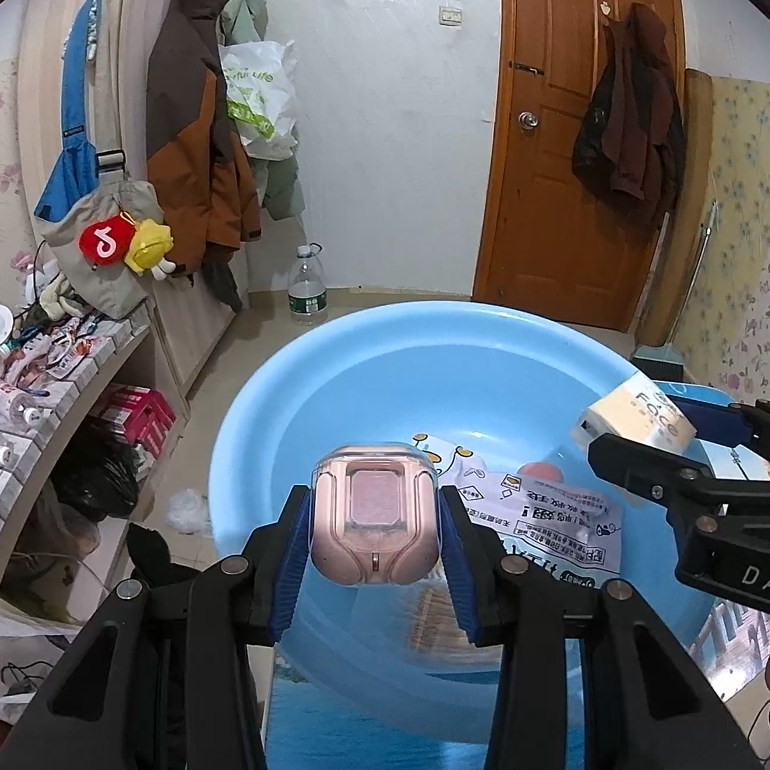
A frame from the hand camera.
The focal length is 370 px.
Operator: Range to the pink case at (x=374, y=531)? Round it.
Robot: approximately 10 centimeters
Operator: Can you estimate how wide the pink case at (x=374, y=531) actually is? Round it.
Robot: approximately 4 centimeters
